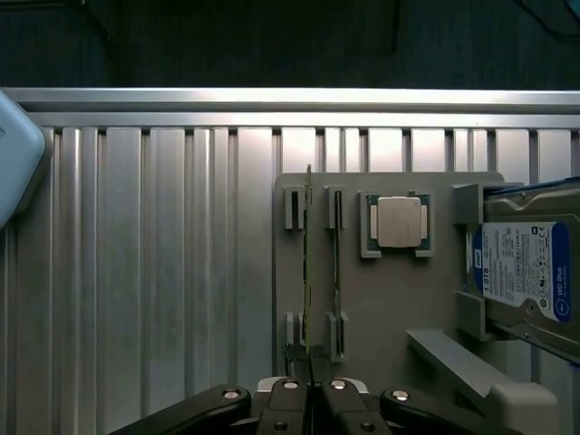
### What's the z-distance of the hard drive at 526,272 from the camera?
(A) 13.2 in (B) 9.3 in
(B) 9.3 in

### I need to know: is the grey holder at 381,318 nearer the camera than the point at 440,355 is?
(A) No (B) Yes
(A) No

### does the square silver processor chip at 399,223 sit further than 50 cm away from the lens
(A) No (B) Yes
(A) No

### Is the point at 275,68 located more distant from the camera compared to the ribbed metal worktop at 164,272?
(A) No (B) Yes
(B) Yes

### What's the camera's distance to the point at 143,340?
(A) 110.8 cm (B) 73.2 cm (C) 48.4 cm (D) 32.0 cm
(D) 32.0 cm

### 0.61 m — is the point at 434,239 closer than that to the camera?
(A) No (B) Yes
(B) Yes

